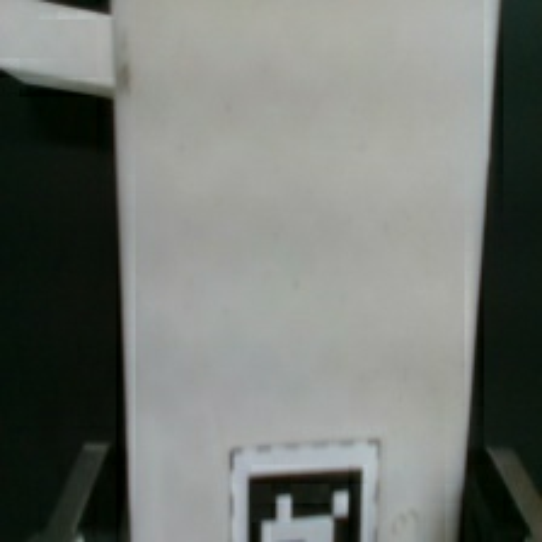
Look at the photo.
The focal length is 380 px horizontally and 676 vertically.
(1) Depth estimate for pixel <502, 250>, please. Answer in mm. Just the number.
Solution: 260
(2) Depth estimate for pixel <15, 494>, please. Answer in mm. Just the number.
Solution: 227
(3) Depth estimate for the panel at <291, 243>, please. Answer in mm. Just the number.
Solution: 66
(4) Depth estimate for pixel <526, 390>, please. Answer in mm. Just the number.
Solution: 270
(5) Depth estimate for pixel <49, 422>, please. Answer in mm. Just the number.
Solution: 228
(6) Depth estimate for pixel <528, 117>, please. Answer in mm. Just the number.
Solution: 259
